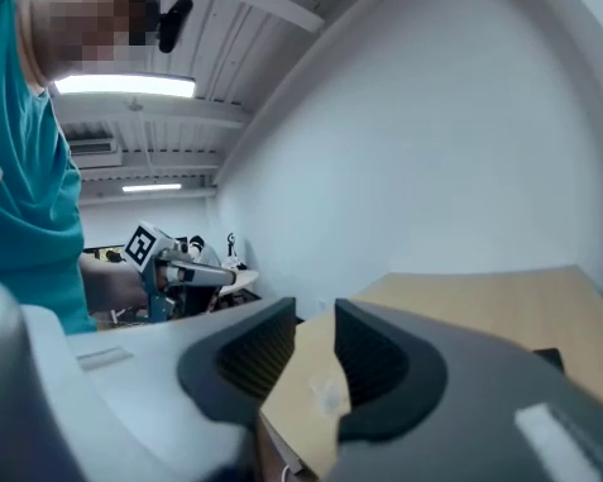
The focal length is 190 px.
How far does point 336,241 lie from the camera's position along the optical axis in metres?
1.448

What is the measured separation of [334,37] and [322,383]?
192.9 centimetres

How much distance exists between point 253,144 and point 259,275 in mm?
1890

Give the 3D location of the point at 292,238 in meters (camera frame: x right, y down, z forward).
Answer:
(-0.090, -0.024, 1.940)

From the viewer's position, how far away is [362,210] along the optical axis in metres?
1.198

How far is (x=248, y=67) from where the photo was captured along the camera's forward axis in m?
1.496

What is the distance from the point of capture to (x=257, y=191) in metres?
2.416

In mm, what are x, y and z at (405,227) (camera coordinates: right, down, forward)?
(580, -66, 985)

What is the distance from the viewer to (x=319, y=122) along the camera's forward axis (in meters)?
1.309

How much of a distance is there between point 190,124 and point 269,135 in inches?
58.80

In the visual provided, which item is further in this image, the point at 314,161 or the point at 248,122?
the point at 248,122

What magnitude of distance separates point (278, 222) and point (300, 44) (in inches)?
68.93

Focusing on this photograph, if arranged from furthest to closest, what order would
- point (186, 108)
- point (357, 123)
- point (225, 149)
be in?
1. point (225, 149)
2. point (186, 108)
3. point (357, 123)

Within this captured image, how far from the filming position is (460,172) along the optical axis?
26.59 inches

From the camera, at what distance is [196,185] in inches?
176.20

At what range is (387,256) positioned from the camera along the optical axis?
1.122m

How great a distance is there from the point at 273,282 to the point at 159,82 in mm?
2424

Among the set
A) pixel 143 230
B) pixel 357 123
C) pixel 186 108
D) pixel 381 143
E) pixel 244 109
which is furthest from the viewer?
pixel 244 109

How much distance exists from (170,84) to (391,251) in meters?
1.938

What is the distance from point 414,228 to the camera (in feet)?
3.086

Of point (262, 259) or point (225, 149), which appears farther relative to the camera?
point (225, 149)

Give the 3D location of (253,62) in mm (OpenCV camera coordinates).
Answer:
(-530, -1806, 1436)
